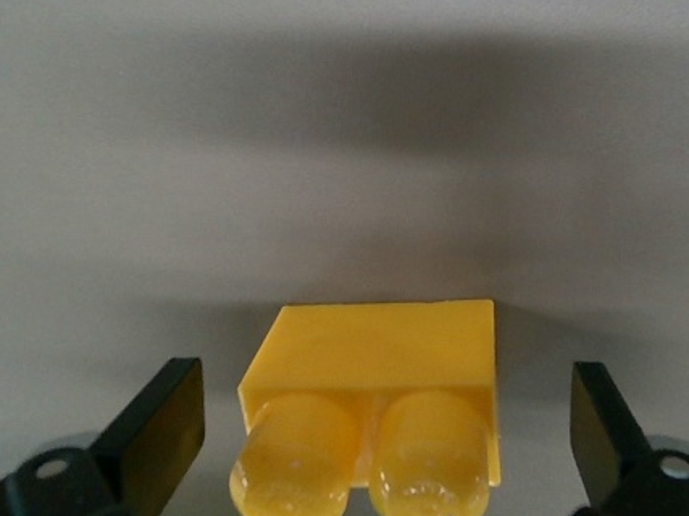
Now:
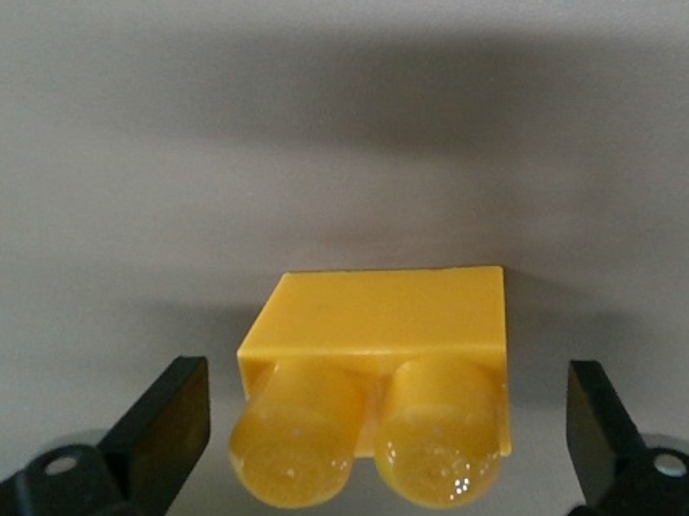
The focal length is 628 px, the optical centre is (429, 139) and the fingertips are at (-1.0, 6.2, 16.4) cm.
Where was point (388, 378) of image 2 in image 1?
[383, 412]
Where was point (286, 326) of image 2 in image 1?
[285, 361]
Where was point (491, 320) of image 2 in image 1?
[481, 355]
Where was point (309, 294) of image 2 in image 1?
[306, 328]
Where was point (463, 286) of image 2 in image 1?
[455, 321]
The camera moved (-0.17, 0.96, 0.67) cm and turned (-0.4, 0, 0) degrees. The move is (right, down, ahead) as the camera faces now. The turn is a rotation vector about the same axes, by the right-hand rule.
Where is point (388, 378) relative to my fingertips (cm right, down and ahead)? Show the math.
In image 1: (383, 412)
Lens distortion: small
Without the rotation = (383, 412) rotated by (0.4, 0, 0) degrees = (383, 407)
Disparity in y = 407 − 378 = 29 px
Pixels from centre = 407 − 139 = 268 px
Depth = (focal length × move down − pixels from centre × move ahead) / disparity = (628 × 0.96 − 268 × 0.67) / 29 = (602.88 − 179.56) / 29 = 423.32 / 29 = 14.6 cm
Right of the camera = (x − centre x) × depth / focal length = (388 − 429) × 14.6 / 628 = -1.0 cm
Down from the camera = (y − centre y) × depth / focal length = (378 − 139) × 14.6 / 628 = 5.6 cm
From the fingertips = (right, down, depth) − fingertips = (-1.0, 5.6, 14.6) − (-1.0, 6.2, 16.4) = (0.0, -0.6, -1.8) cm
Between the fingers? yes
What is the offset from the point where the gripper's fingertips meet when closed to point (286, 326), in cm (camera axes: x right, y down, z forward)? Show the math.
In image 1: (285, 361)
Lens distortion: small
Without the rotation = (285, 361) rotated by (0.4, 0, 0) degrees = (285, 356)
Disparity in y = 356 − 326 = 30 px
Pixels from centre = 356 − 139 = 217 px
Depth = (focal length × move down − pixels from centre × move ahead) / disparity = (628 × 0.96 − 217 × 0.67) / 30 = (602.88 − 145.39) / 30 = 457.49 / 30 = 15.2 cm
Right of the camera = (x − centre x) × depth / focal length = (286 − 429) × 15.2 / 628 = -3.5 cm
Down from the camera = (y − centre y) × depth / focal length = (326 − 139) × 15.2 / 628 = 4.5 cm
From the fingertips = (right, down, depth) − fingertips = (-3.5, 4.5, 15.2) − (-1.0, 6.2, 16.4) = (-2.5, -1.7, -1.2) cm
Between the fingers? maybe
